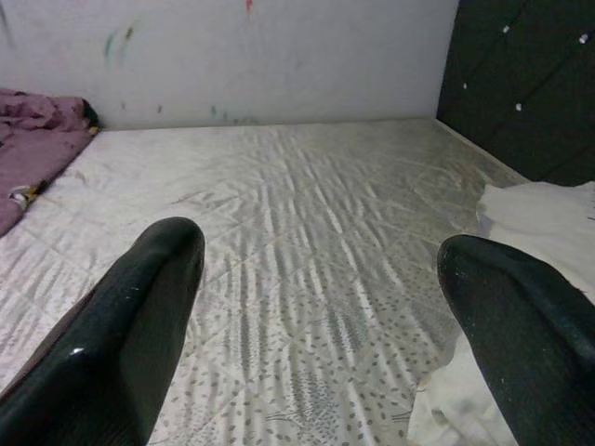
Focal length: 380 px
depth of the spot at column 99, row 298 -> Approximately 2.6 inches.
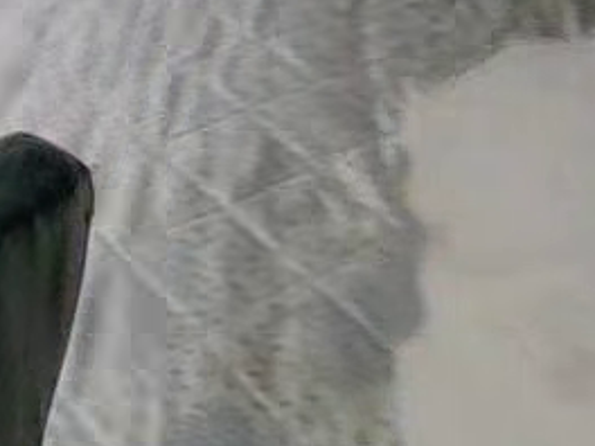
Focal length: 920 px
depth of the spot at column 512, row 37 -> Approximately 37.7 inches.
